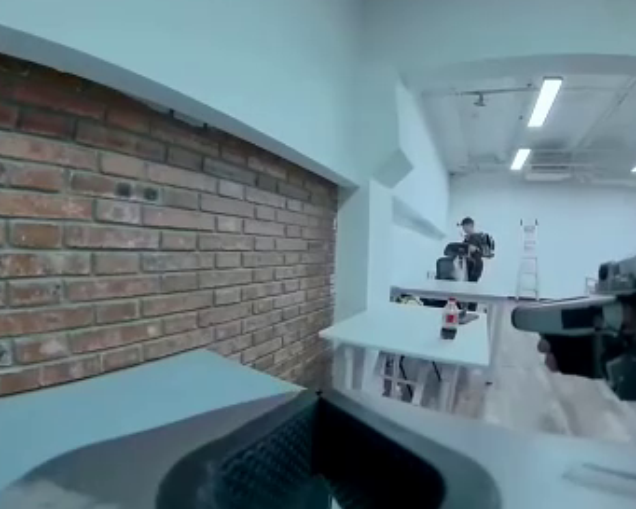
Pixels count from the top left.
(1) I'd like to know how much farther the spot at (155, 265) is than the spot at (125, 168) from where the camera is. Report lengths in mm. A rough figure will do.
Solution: 85
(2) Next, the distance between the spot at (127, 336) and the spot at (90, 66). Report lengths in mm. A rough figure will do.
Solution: 591
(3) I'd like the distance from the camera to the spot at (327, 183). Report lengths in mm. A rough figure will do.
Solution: 1403
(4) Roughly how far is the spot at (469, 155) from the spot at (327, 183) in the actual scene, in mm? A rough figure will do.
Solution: 4395
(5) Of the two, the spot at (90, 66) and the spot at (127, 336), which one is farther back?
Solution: spot at (127, 336)
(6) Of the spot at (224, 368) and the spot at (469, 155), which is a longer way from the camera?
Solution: spot at (469, 155)
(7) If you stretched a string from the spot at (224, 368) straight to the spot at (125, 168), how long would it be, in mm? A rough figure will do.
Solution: 538
